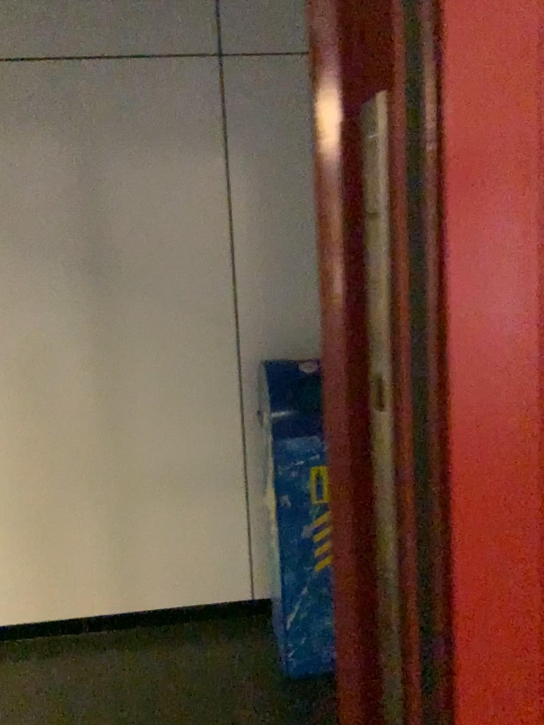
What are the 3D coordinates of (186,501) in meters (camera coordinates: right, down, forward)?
(-0.33, 0.54, 3.08)

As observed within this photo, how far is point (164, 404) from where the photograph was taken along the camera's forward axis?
3.01 metres

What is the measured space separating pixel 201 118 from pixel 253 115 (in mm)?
190

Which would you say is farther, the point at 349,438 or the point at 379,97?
the point at 349,438

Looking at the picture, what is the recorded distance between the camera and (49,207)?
2.86 metres

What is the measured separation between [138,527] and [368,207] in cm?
292

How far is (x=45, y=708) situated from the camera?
8.58 ft

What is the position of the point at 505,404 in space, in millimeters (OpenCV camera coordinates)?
(86, 16, 289)

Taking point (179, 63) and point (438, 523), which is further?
point (179, 63)

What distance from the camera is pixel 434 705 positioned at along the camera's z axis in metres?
0.31

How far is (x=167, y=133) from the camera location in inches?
112

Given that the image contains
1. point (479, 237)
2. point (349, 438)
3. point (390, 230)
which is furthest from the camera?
point (349, 438)

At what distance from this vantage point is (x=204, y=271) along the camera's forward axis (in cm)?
295

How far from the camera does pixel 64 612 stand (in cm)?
312

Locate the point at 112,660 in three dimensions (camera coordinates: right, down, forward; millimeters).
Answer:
(-577, 1077, 2897)

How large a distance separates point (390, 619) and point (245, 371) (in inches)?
106

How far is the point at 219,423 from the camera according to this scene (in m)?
3.04

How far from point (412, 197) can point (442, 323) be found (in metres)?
0.05

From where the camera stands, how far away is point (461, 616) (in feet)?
1.01

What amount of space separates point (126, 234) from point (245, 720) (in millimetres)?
1694

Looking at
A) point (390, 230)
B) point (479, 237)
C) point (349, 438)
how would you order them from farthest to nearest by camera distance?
point (349, 438)
point (390, 230)
point (479, 237)

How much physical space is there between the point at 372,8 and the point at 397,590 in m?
0.23
